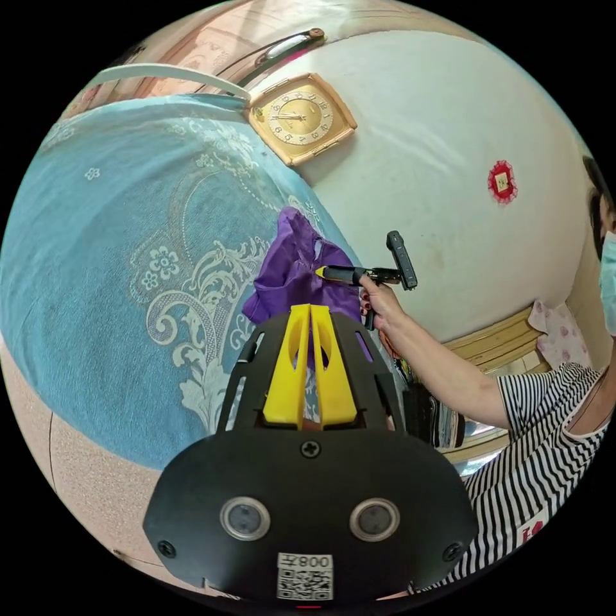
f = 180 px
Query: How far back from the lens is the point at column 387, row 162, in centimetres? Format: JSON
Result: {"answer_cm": 65.9}
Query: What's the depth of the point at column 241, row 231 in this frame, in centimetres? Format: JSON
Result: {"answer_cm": 31.1}
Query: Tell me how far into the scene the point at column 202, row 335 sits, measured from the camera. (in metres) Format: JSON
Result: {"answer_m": 0.194}
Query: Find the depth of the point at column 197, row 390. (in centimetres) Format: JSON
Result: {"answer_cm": 16.4}
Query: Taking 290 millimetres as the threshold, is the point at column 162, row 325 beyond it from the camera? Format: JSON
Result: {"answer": false}
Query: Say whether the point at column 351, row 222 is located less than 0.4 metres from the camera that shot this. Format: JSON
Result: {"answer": false}
